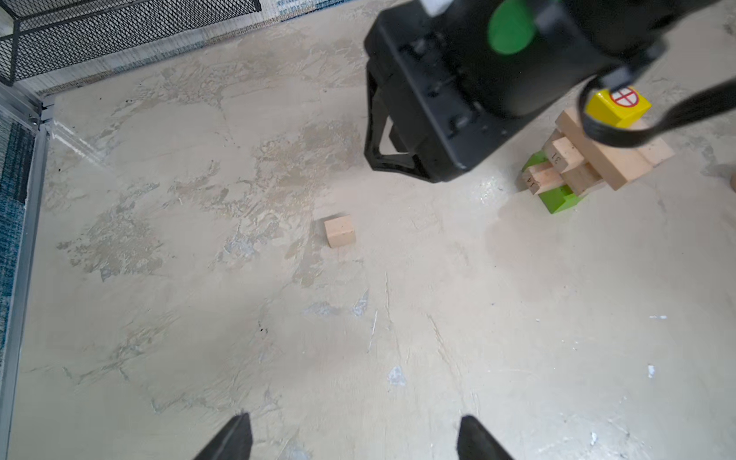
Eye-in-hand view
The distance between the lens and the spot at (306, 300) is 31.1 centimeters.
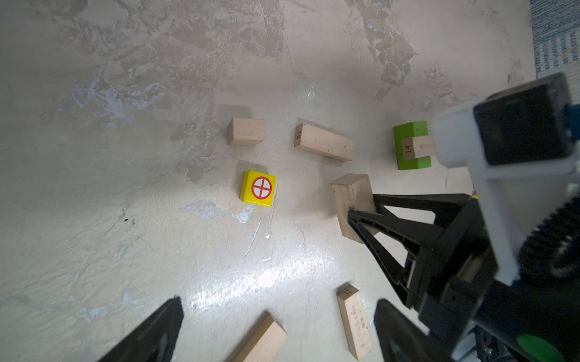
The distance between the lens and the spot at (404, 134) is 28.4 centimeters.
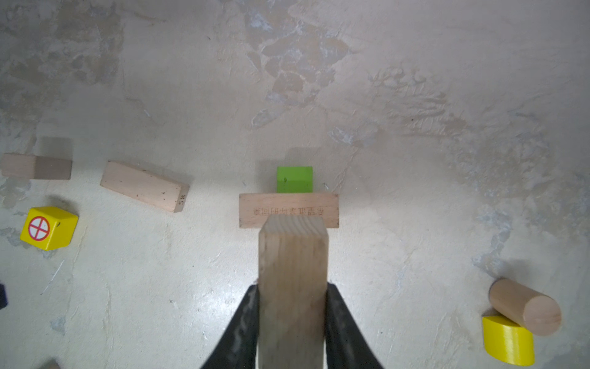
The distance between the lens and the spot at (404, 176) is 19.6 centimeters.
